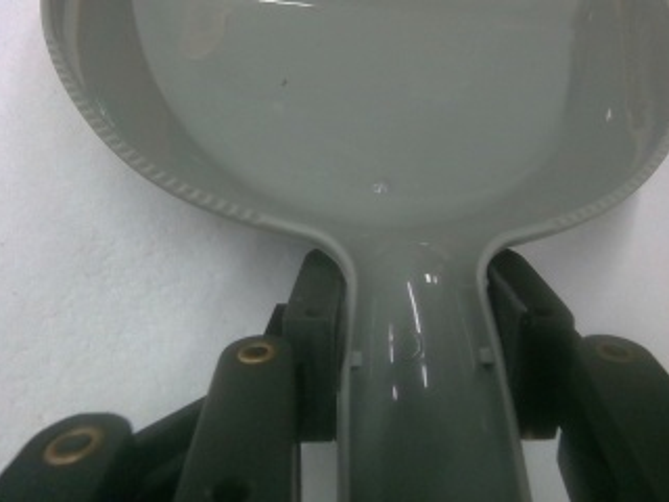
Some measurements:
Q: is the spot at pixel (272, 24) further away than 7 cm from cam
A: yes
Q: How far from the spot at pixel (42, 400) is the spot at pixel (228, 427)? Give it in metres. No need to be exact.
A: I get 0.08 m.
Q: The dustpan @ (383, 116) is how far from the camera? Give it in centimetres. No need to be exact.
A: The camera is 14 cm from the dustpan @ (383, 116).
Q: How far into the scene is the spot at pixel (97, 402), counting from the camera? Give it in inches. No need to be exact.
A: Around 4 in.
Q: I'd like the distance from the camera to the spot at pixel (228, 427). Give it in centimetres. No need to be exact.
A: That's 6 cm.
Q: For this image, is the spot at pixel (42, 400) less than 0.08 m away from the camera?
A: no
